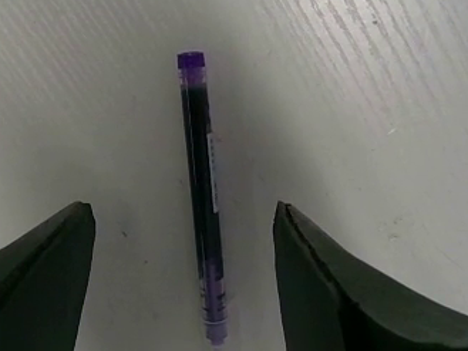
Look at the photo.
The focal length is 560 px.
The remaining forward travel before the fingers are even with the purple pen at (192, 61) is 6.5 cm.
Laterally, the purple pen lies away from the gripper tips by 0.1 cm to the right.
